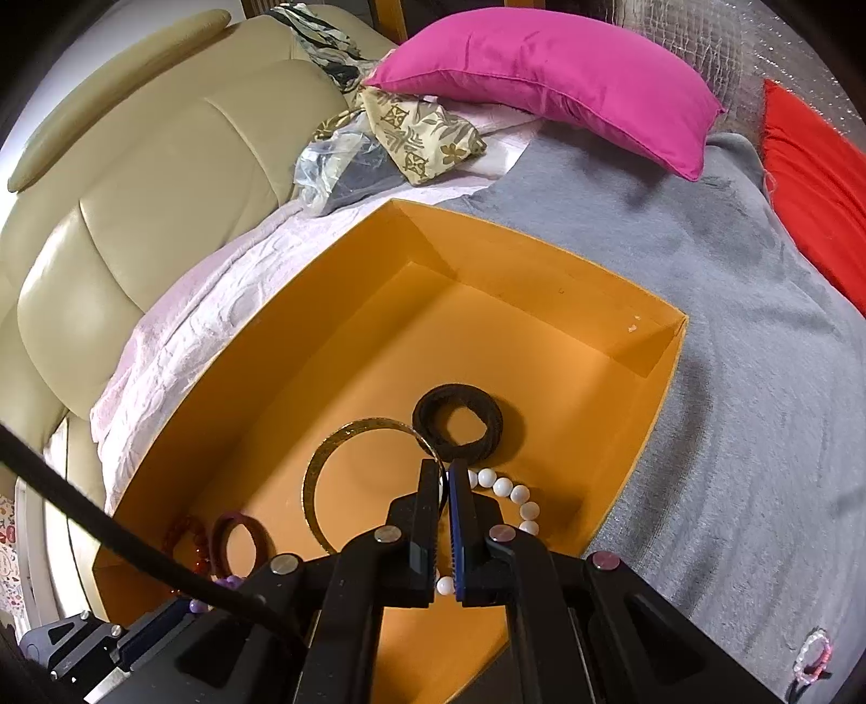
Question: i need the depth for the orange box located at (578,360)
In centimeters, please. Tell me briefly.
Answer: Depth: 18.6 centimetres.

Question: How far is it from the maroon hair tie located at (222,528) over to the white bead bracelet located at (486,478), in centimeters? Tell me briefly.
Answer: It comes to 17.1 centimetres.

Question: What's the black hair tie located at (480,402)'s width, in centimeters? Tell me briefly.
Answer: My estimate is 4.7 centimetres.

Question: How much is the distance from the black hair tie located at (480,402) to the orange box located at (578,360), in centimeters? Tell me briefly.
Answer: My estimate is 6.8 centimetres.

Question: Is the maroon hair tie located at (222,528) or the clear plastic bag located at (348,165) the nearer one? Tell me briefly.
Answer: The maroon hair tie is the nearer one.

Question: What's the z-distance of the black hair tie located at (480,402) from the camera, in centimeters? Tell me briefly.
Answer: 17.0 centimetres from the camera.

